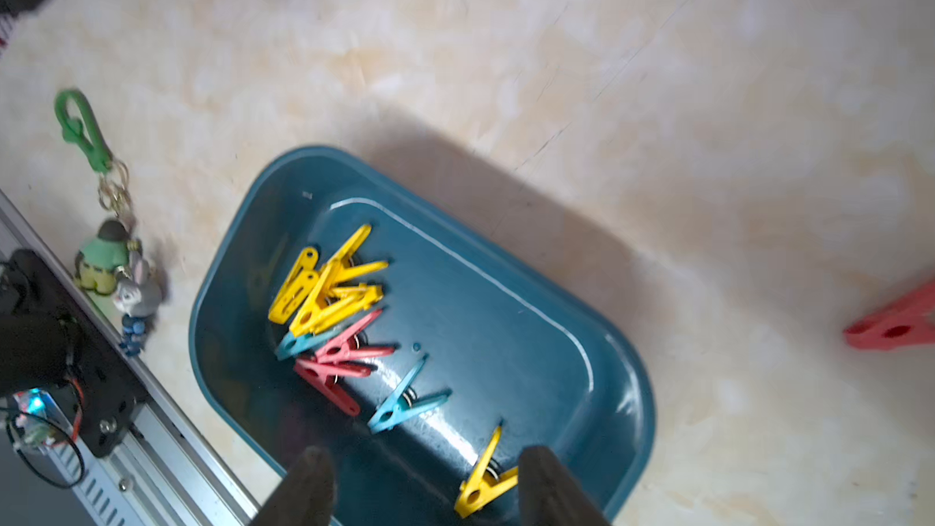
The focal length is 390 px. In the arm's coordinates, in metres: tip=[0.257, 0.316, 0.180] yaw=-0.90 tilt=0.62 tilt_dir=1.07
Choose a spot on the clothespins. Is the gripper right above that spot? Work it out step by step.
Clothespins: at (339, 308)
Where the gripper would land: (488, 371)
Error right in the image ≈ -0.098 m
Error up in the image ≈ 0.037 m
Image right, in the arm's axes = (cos(yaw), sin(yaw)) = (cos(-0.90), sin(-0.90)) = (0.622, -0.783)
Image up, in the arm's axes = (-sin(yaw), cos(yaw)) = (0.783, 0.622)
Move = error right × image right + error up × image up = -0.098 × (0.622, -0.783) + 0.037 × (0.783, 0.622) = (-0.032, 0.100) m
New position = tip + move = (0.257, 0.316) + (-0.032, 0.100) = (0.225, 0.416) m
Length of the move = √((-0.032)² + 0.100²) = 0.105 m
Lined up (within 0.02 m)? 0.105 ≥ 0.02, so no
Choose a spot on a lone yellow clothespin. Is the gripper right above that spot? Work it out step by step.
Lone yellow clothespin: at (483, 481)
Where the gripper would land: (488, 371)
Error right in the image ≈ -0.003 m
Error up in the image ≈ -0.062 m
Image right, in the arm's axes = (cos(yaw), sin(yaw)) = (cos(-0.90), sin(-0.90)) = (0.622, -0.783)
Image up, in the arm's axes = (-sin(yaw), cos(yaw)) = (0.783, 0.622)
Move = error right × image right + error up × image up = -0.003 × (0.622, -0.783) + (-0.062) × (0.783, 0.622) = (-0.050, -0.036) m
New position = tip + move = (0.257, 0.316) + (-0.050, -0.036) = (0.207, 0.280) m
Length of the move = √((-0.050)² + (-0.036)²) = 0.062 m
Lined up (within 0.02 m)? 0.062 ≥ 0.02, so no
